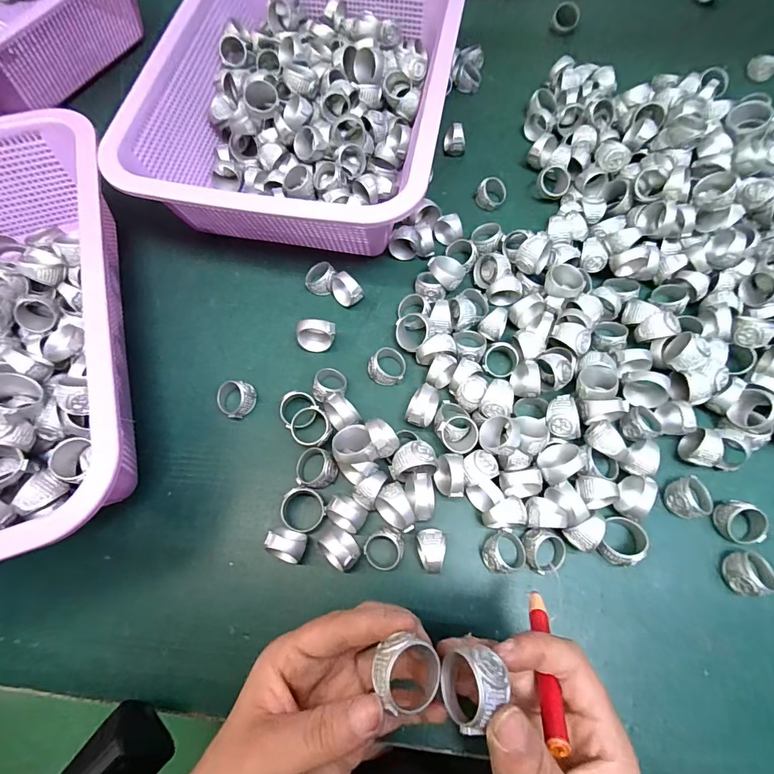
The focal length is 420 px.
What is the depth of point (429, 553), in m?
0.246
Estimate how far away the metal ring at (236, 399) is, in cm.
29.8
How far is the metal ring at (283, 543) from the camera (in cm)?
25.8
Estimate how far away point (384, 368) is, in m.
0.298
